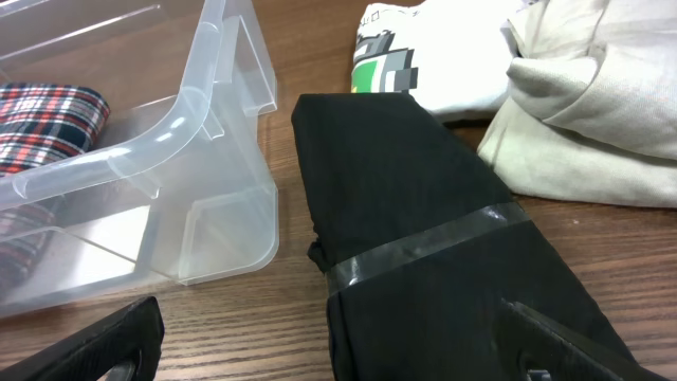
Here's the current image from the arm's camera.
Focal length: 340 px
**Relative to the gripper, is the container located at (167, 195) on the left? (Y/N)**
Y

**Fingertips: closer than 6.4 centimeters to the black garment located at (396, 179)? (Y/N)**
N

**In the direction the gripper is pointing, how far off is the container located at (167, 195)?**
Estimated 9.2 centimeters.

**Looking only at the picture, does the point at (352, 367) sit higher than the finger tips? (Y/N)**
N.

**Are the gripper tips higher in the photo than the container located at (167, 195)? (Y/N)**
N.

